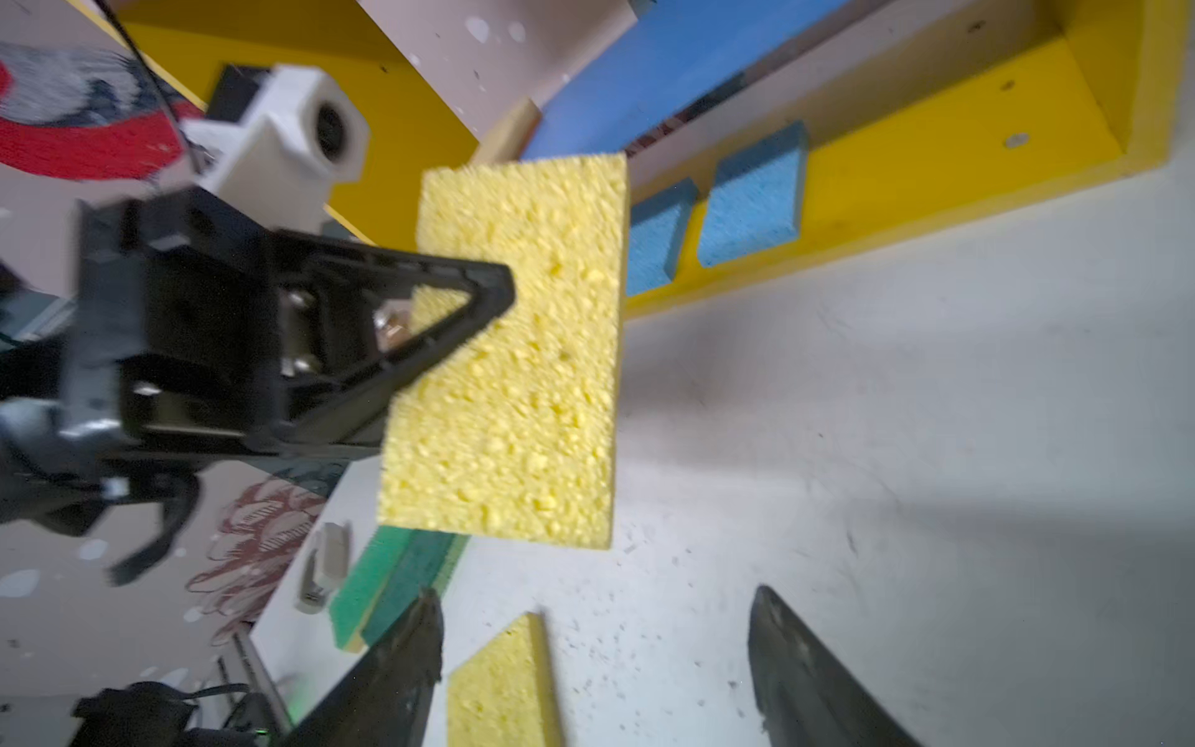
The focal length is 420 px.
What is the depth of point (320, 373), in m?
0.135
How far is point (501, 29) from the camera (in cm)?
58.2
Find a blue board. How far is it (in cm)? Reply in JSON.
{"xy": [691, 45], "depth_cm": 23.5}
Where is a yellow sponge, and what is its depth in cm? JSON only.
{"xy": [500, 429], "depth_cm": 13.8}
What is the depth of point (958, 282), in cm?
21.9
